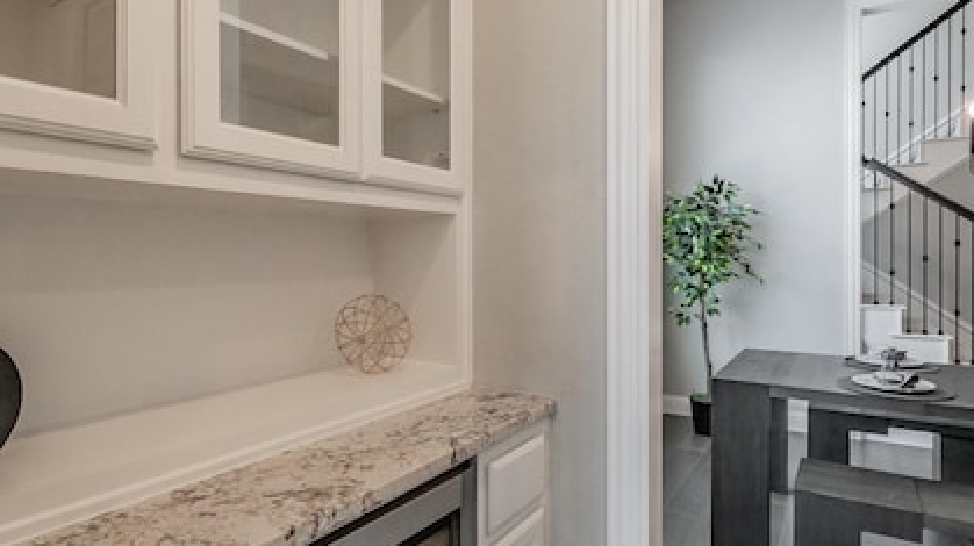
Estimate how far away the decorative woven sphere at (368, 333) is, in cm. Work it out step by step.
Edges: (372, 293), (372, 374)
True span ≈ 22.2 cm
Span in the image = 374 - 293 = 81 px
Focal length ≈ 590 px
Distance = focal length · true span / span in the image = 590 · 22.2 / 81 = 161.7 cm
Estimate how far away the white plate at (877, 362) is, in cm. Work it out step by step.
Edges: (844, 360), (933, 365)
True span ≈ 38.9 cm
Span in the image = √((933 - 844)² + (365 - 360)²) = 89 px
Distance = focal length · true span / span in the image = 590 · 38.9 / 89 = 257.9 cm
